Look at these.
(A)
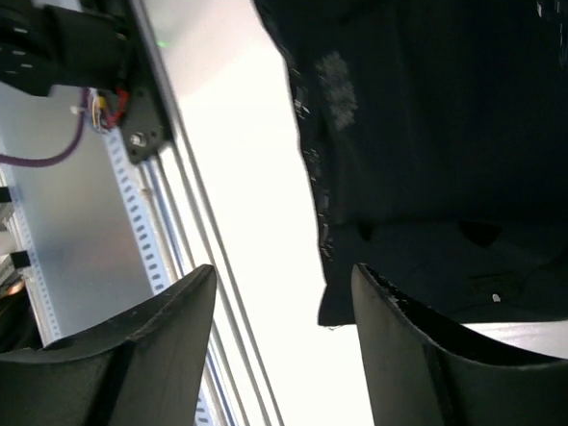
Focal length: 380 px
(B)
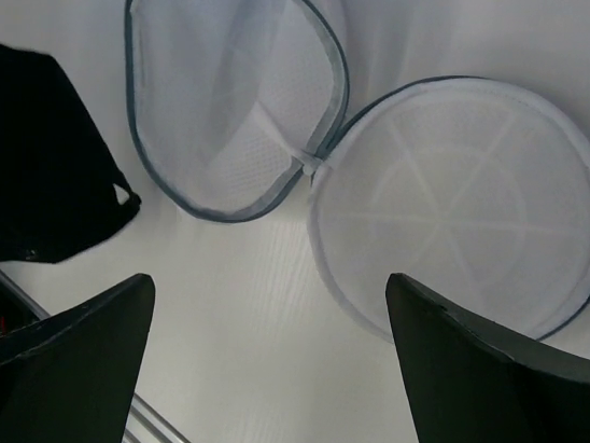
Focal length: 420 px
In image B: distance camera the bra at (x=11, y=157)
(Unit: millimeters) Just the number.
315

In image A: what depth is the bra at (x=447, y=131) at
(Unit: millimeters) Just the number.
181

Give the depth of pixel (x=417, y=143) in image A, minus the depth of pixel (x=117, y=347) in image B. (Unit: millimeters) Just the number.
76

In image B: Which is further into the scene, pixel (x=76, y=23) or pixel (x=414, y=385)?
pixel (x=76, y=23)

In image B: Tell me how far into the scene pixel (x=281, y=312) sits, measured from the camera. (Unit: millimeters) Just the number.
330

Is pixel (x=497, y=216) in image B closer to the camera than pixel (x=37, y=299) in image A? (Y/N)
Y

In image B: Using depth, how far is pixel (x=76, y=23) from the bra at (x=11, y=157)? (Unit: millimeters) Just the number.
273

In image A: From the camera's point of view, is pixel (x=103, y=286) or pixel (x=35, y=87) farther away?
pixel (x=103, y=286)

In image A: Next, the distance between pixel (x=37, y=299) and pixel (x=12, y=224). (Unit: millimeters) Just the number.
147

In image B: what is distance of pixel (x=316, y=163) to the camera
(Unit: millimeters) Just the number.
272

